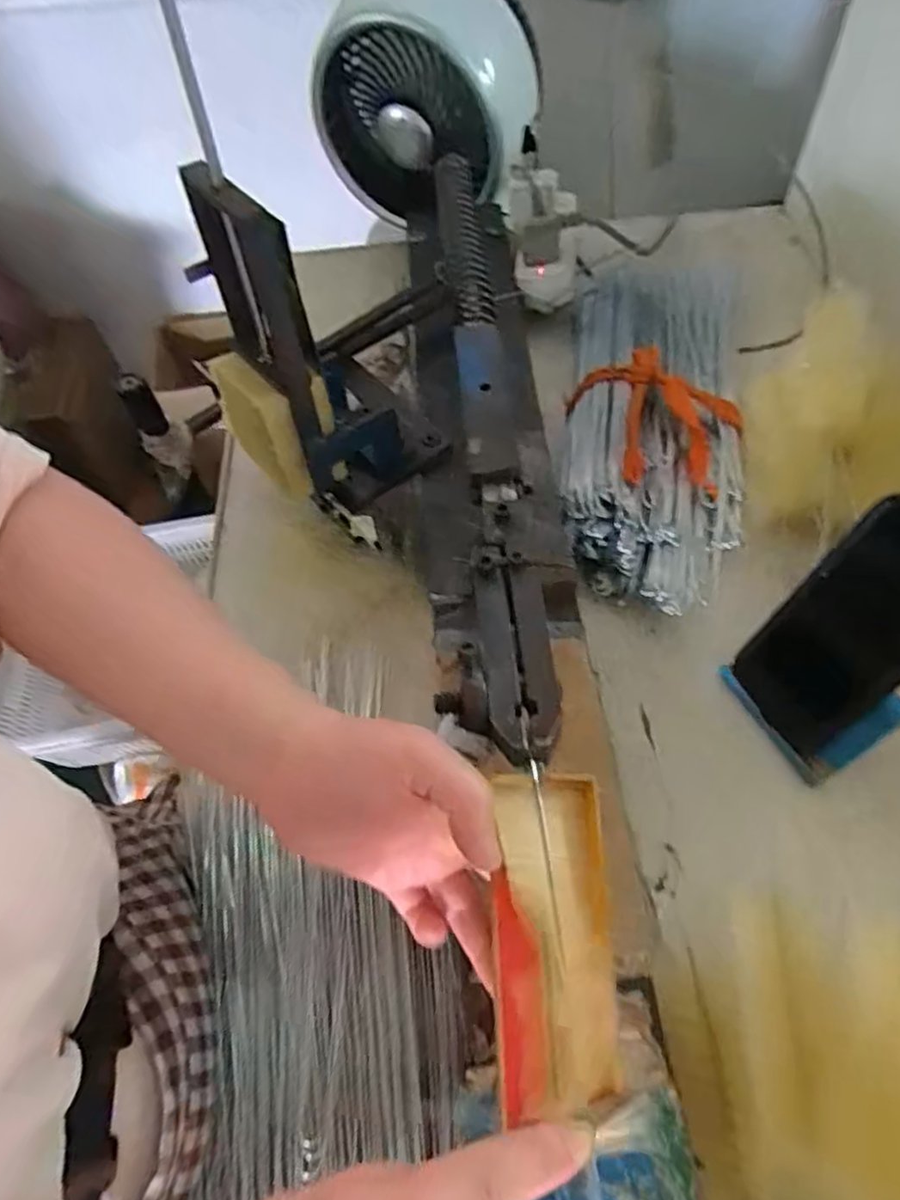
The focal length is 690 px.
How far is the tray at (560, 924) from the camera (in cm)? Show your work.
Edge pixels: (544, 773), (560, 1119)
Actual span ≈ 14.1 cm
Apparent span = sqrt((560 - 544)^2 + (1119 - 773)^2) = 346 px
Depth = focal length * actual span / apparent span = 690 * 14.1 / 346 = 28.1 cm
